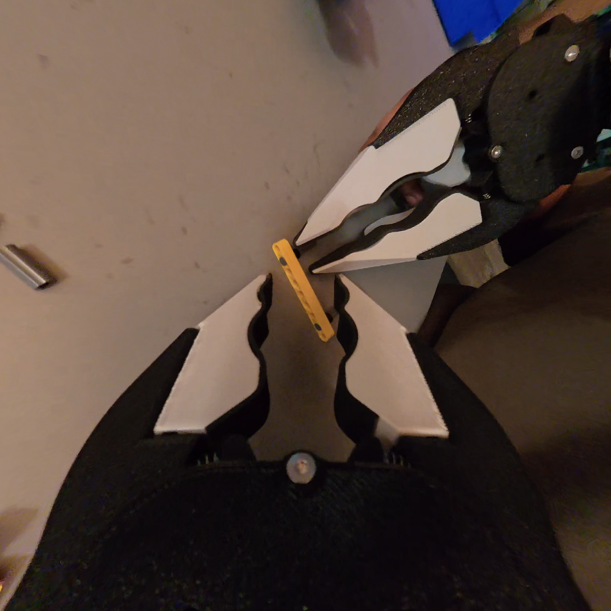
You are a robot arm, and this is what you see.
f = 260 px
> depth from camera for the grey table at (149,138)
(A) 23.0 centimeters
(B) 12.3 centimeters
B
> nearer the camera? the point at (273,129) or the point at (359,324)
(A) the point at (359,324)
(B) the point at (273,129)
A
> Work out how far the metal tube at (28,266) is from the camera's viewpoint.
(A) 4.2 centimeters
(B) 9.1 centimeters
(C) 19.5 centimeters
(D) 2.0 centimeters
B
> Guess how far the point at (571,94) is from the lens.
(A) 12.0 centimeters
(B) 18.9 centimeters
A
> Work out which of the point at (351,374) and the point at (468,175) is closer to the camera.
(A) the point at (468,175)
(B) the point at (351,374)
B
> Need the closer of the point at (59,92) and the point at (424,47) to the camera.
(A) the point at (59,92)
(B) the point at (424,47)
A
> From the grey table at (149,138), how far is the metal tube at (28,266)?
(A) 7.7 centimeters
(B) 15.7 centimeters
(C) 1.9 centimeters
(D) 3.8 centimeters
A
